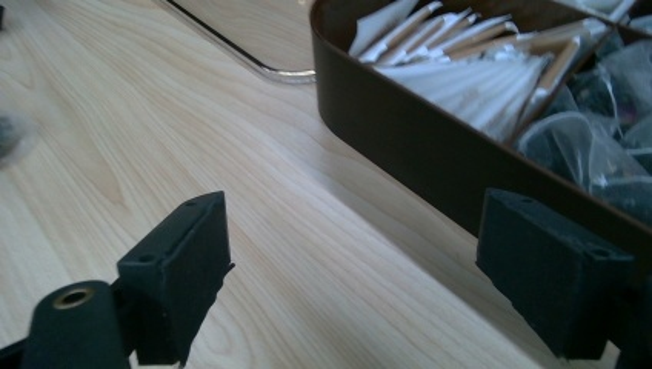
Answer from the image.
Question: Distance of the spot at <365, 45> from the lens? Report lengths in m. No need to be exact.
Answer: It's 0.20 m away.

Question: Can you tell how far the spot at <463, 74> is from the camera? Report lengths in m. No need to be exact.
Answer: Roughly 0.16 m from the viewpoint.

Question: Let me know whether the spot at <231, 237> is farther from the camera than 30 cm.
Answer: nope

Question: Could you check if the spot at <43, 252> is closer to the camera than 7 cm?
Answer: nope

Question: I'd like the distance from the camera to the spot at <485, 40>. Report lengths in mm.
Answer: Its depth is about 191 mm.

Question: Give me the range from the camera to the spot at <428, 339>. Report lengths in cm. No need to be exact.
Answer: Roughly 15 cm from the viewpoint.

